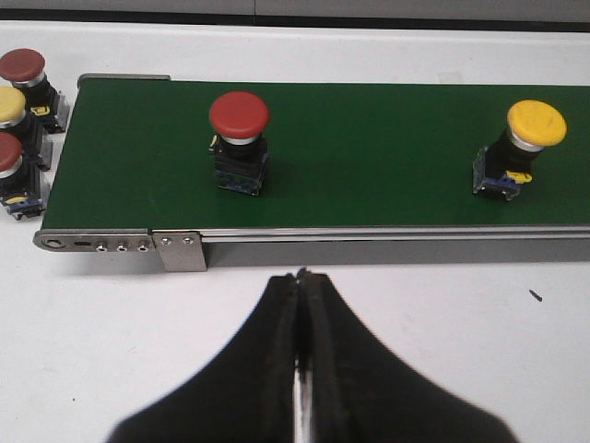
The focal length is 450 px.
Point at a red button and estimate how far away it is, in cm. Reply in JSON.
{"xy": [238, 114], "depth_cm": 29.4}
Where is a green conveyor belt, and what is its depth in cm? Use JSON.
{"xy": [365, 154], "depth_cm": 37.2}
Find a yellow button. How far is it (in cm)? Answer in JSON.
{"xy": [537, 124], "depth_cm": 31.1}
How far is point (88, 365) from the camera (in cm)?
33.6
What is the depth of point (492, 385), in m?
0.35
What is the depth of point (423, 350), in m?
0.36
